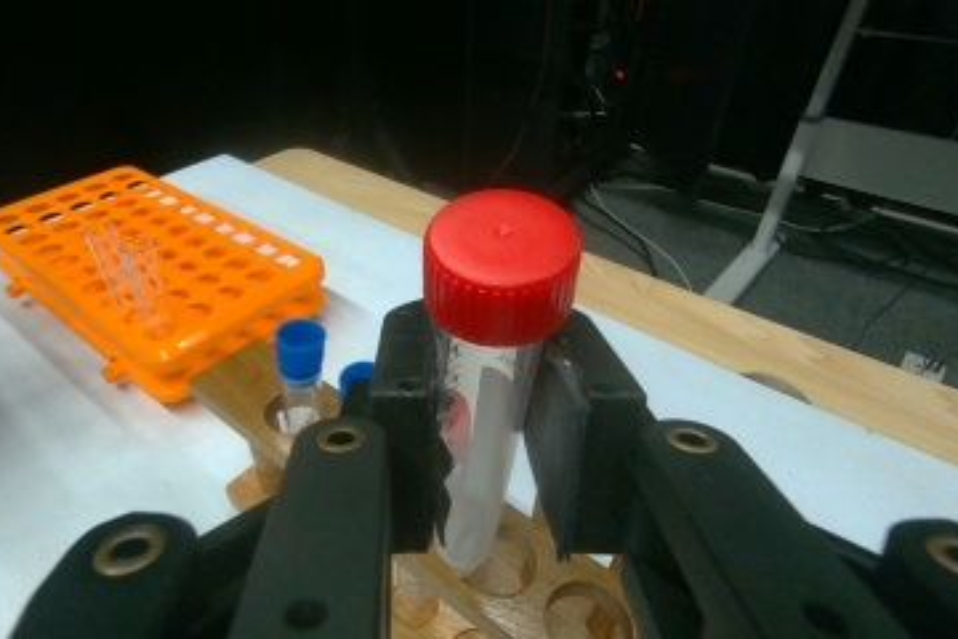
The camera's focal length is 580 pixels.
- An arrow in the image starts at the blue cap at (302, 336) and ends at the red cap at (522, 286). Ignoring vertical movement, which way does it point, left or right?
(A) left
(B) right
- B
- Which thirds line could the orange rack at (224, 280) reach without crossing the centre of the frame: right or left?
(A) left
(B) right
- A
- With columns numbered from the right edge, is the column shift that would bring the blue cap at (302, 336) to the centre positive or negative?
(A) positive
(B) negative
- B
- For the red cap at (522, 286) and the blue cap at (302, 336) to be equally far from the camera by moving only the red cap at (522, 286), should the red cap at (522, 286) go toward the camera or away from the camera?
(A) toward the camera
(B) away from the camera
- B
